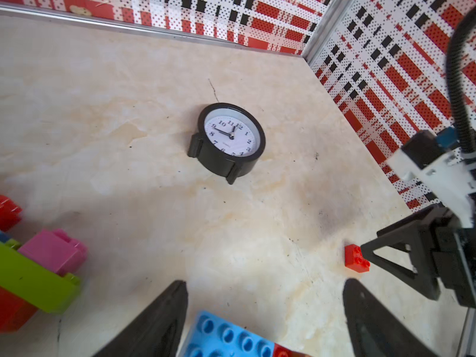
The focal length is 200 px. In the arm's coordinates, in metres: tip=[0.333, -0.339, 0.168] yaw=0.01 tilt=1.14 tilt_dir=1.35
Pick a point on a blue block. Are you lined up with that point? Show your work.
Blue block: at (216, 339)
Where the gripper would land if it went straight down: (199, 311)
Error right in the image ~ 0.001 m
Error up in the image ~ -0.020 m
Image right, in the arm's axes = (cos(yaw), sin(yaw)) = (cos(0.01), sin(0.01)) = (1.000, 0.010)
Image up, in the arm's axes = (-sin(yaw), cos(yaw)) = (-0.010, 1.000)
Move = error right * image right + error up * image up = 0.001 * (1.000, 0.010) + (-0.020) * (-0.010, 1.000) = (0.001, -0.020) m
Target = tip + move = (0.333, -0.339) + (0.001, -0.020) = (0.334, -0.359) m
Distance to move = sqrt(0.001**2 + (-0.020)**2) = 0.02002 m
Lined up (within 0.02 m)? 0.02002 >= 0.02, so no
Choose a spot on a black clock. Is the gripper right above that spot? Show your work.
Black clock: at (228, 140)
Where the gripper would land if it went straight down: (199, 311)
Error right in the image ~ 0.001 m
Error up in the image ~ 0.201 m
Image right, in the arm's axes = (cos(yaw), sin(yaw)) = (cos(0.01), sin(0.01)) = (1.000, 0.010)
Image up, in the arm's axes = (-sin(yaw), cos(yaw)) = (-0.010, 1.000)
Move = error right * image right + error up * image up = 0.001 * (1.000, 0.010) + 0.201 * (-0.010, 1.000) = (-0.001, 0.201) m
Target = tip + move = (0.333, -0.339) + (-0.001, 0.201) = (0.332, -0.138) m
Distance to move = sqrt((-0.001)**2 + 0.201**2) = 0.201 m
Lined up (within 0.02 m)? 0.201 >= 0.02, so no
